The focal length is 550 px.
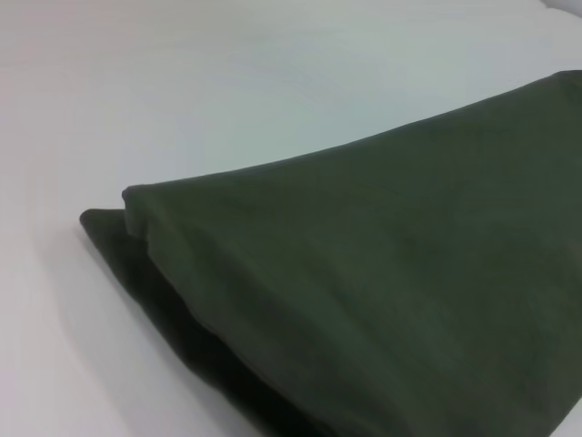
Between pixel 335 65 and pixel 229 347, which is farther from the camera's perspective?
pixel 335 65

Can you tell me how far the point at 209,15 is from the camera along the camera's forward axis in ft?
1.897

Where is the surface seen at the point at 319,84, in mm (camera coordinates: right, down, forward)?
(31, -124, 501)

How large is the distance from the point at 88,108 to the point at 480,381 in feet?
1.014

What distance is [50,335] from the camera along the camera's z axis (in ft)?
0.804

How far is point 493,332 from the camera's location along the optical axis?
10.83 inches

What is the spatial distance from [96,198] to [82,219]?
0.098 feet

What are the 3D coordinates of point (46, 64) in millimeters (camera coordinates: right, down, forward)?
(-184, -122, 433)

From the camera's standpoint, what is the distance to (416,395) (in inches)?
9.19

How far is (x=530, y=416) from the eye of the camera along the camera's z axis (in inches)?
9.67

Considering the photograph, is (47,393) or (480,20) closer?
(47,393)

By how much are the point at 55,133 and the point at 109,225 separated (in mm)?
109

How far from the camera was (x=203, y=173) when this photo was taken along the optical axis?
1.183 feet

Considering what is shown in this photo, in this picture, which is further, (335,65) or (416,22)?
(416,22)

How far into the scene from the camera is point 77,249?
288mm

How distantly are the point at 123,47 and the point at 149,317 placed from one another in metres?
0.302

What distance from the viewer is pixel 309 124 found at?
439 millimetres

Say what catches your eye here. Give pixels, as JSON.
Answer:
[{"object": "shirt", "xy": [364, 291]}]
